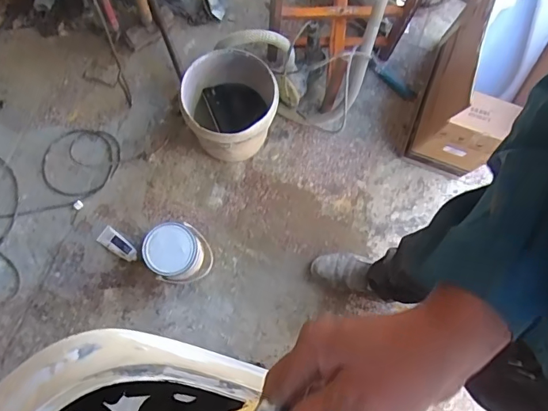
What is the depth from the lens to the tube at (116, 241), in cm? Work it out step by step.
Opposite edges: (101, 232), (136, 259)
True size parallel to the image plane ≈ 13.6 cm
Size in the image = √((136 - 101)² + (259 - 232)²) = 44 px
Focal length ≈ 450 px
Depth = focal length × true size / size in the image = 450 × 13.6 / 44 = 139.1 cm
